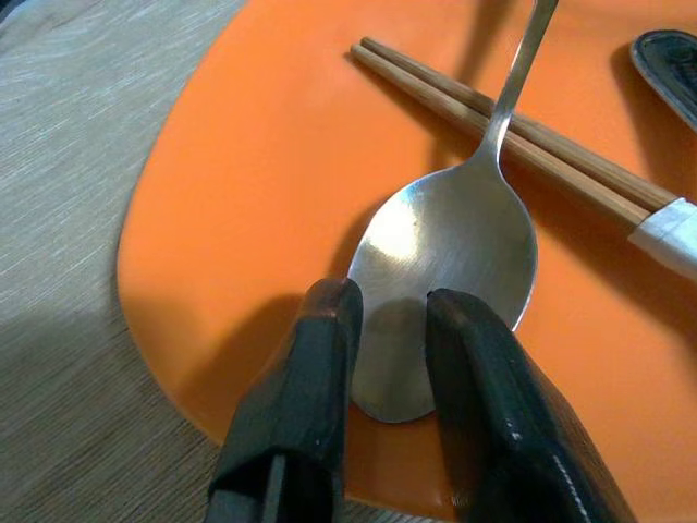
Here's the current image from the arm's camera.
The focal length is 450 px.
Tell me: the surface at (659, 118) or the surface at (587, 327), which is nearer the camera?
the surface at (587, 327)
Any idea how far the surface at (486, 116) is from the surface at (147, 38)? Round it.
about 0.16 m
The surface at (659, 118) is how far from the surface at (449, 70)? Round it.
about 0.06 m
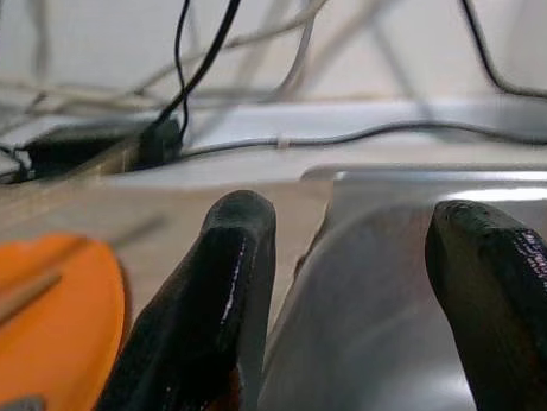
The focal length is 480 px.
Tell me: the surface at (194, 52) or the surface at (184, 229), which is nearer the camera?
the surface at (184, 229)
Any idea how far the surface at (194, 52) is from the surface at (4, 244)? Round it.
about 0.23 m
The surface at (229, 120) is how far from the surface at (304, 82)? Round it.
about 0.08 m
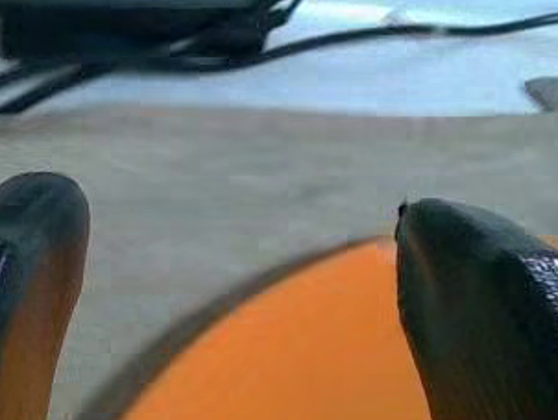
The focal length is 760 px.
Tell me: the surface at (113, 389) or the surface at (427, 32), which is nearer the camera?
the surface at (113, 389)
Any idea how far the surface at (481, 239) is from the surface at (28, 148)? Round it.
about 0.20 m
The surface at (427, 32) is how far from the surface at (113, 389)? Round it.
about 0.30 m
